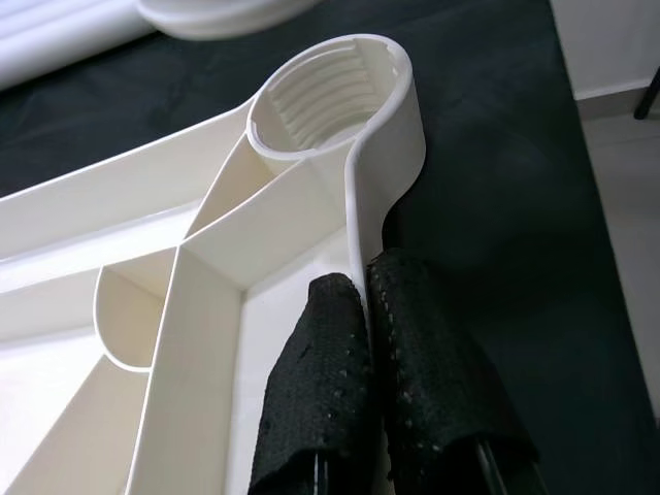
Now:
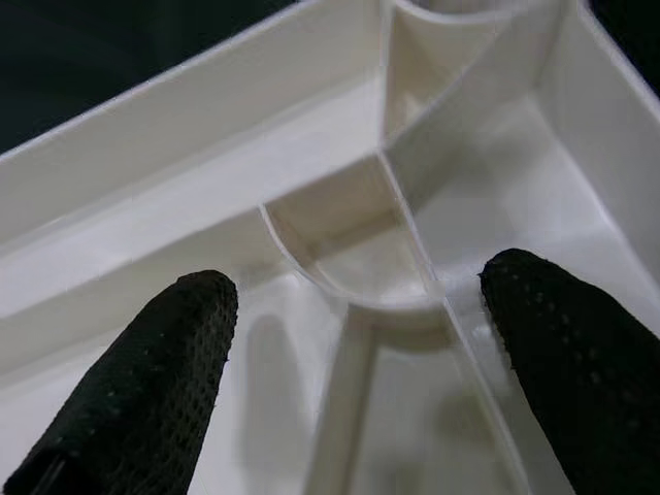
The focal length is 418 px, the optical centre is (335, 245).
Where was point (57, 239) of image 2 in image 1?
out of view
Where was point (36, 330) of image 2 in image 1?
out of view
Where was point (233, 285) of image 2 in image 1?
on the gripper
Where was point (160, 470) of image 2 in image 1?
on the gripper
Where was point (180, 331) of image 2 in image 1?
on the gripper
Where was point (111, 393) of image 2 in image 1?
on the gripper
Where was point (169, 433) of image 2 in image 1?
on the gripper
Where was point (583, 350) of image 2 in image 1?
on the gripper
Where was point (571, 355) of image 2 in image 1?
on the gripper
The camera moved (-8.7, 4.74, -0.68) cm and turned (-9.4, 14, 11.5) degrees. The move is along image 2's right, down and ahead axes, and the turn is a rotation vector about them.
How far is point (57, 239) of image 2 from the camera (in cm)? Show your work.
Match in image 1: out of view, so can't triangulate
Depth by eye ~ 15.6 cm
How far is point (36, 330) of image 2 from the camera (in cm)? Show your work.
Match in image 1: out of view, so can't triangulate
Depth by eye ~ 13.4 cm
